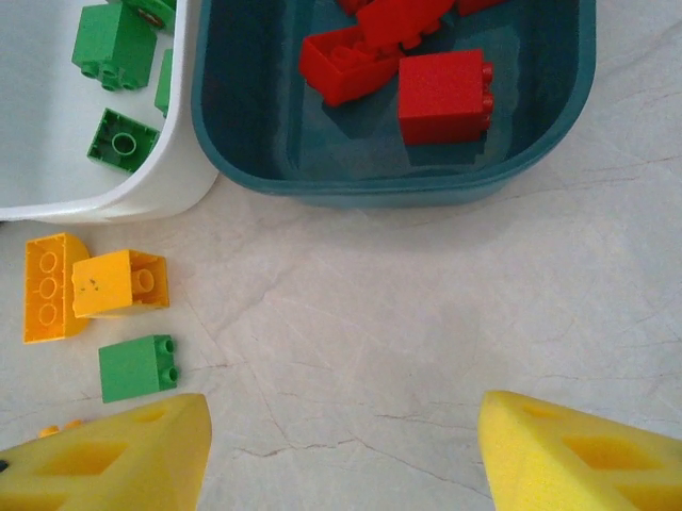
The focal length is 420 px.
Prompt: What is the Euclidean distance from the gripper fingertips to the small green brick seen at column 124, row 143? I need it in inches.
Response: Looks like 9.1 in.

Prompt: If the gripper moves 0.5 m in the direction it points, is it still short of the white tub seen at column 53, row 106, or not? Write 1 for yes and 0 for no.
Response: 0

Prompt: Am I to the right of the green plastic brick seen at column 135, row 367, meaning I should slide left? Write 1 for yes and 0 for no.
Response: 1

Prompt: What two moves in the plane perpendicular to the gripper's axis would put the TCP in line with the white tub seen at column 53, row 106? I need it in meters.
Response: It's 0.203 m to the left and 0.038 m up.

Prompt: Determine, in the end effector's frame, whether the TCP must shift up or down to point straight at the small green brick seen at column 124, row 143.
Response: It's up.

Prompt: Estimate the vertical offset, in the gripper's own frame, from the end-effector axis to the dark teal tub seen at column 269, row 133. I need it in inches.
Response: It's 1.2 in up.

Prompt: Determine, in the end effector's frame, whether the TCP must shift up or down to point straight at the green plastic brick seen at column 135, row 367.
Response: You'd move down.

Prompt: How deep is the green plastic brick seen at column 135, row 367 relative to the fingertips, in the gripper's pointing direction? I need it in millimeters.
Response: I'd say 113 mm.

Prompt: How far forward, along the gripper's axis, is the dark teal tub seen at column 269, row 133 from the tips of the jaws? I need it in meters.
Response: 0.179 m more.

